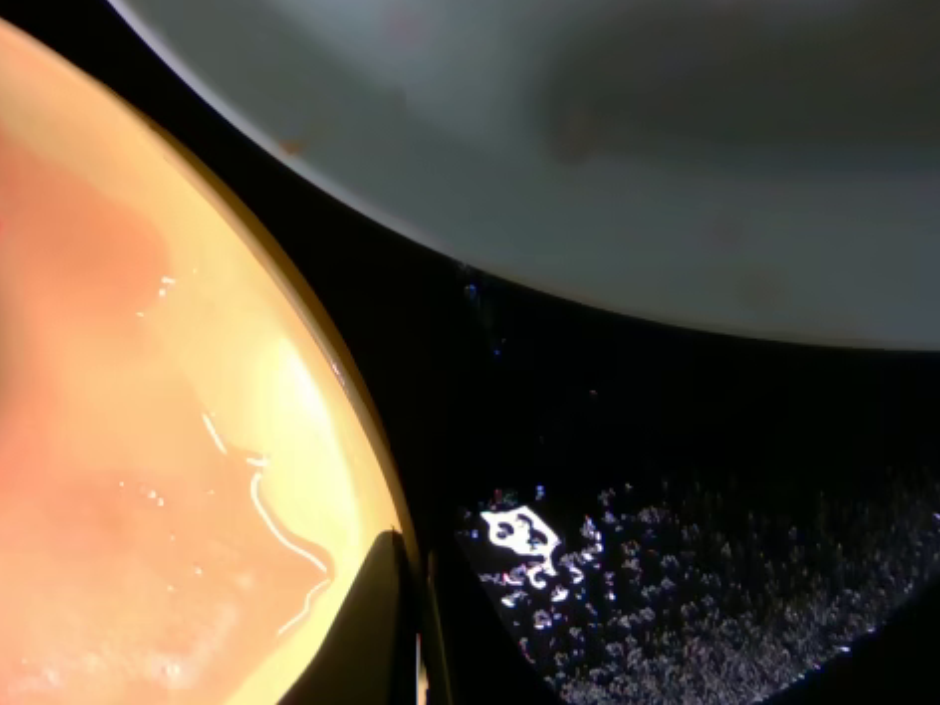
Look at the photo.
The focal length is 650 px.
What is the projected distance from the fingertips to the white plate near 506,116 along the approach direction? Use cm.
It's 1.3cm.

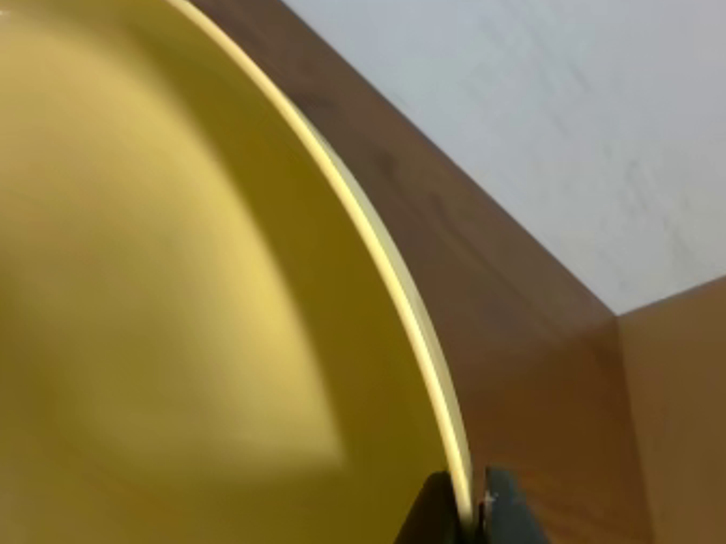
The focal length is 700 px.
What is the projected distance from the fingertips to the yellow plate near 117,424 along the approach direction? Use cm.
It's 3.5cm.

